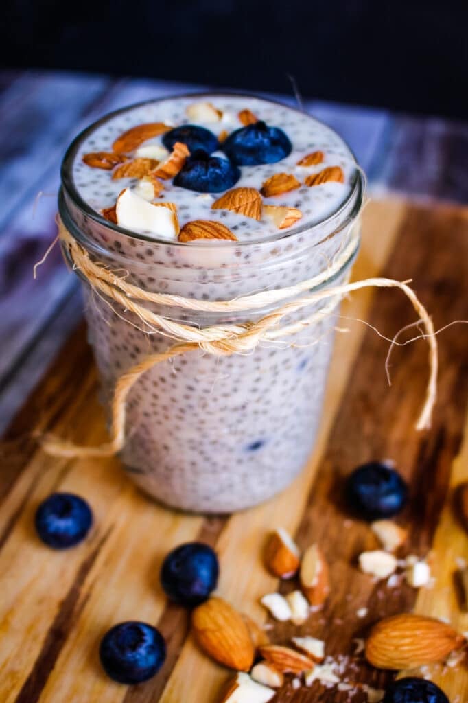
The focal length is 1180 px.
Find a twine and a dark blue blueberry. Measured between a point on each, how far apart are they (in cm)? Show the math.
Twine: at (221, 333), depth ≈ 26.7 cm
Dark blue blueberry: at (256, 145), depth ≈ 28.0 cm
Gap across the image ≈ 4.6 cm
Depth gap = 28.0 - 26.7 = 1.3 cm
Total distance = sqrt(gap across the image^2 + depth gap^2) = sqrt(4.6^2 + 1.3^2) = 4.8 cm
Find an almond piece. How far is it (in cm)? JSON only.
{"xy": [410, 642], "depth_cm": 28.7}
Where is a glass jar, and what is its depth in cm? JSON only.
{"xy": [200, 390], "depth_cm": 28.8}
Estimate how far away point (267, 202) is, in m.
0.270
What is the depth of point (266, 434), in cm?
30.7
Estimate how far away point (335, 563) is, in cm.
31.4
